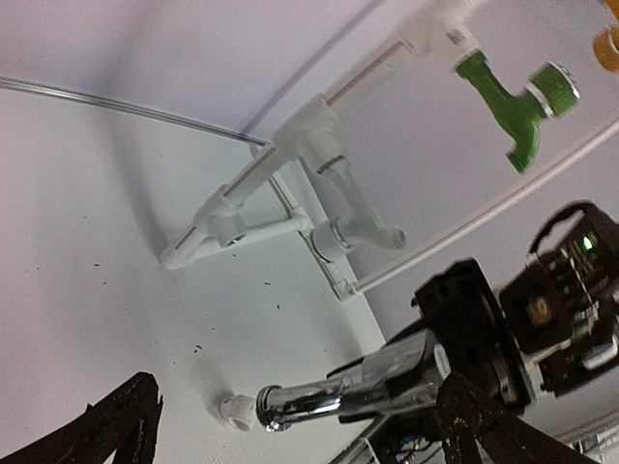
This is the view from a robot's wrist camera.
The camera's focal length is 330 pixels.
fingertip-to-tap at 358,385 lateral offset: right 2.3cm
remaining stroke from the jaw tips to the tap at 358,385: 2.2cm
